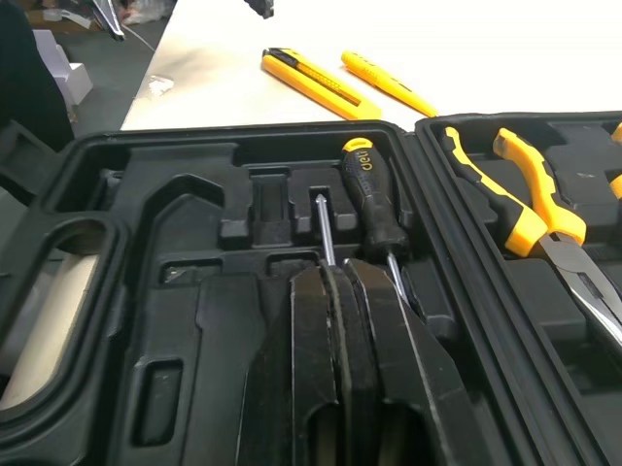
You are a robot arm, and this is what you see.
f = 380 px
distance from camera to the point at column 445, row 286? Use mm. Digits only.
149

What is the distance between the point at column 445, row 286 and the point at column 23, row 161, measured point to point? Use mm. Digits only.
191

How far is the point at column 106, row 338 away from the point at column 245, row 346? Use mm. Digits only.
49

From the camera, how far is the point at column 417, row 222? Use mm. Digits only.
174

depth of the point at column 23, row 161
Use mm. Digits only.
172

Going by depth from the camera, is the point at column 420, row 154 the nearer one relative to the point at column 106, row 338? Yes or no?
No.

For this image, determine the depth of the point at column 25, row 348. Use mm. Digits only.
147

